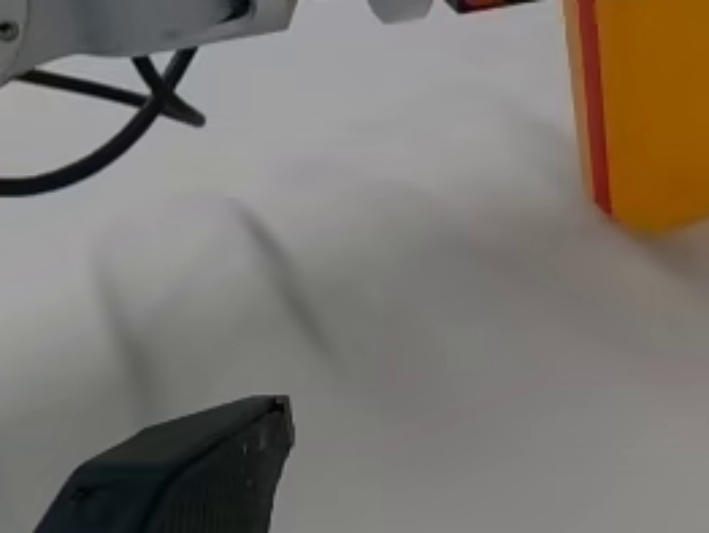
The camera sees the surface at (320, 374) at a depth of 0.317 m.
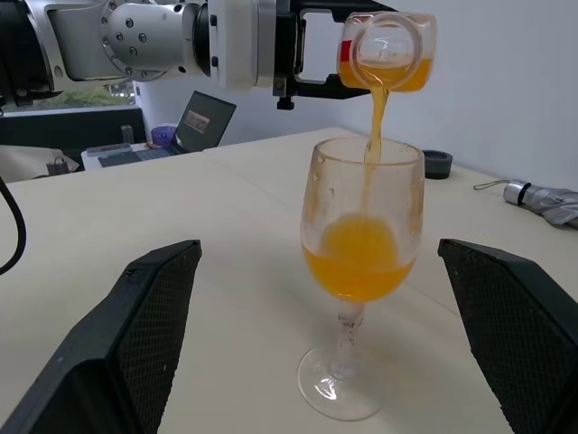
The camera sees the laptop at pixel (203, 120) at a depth of 1.185 m.
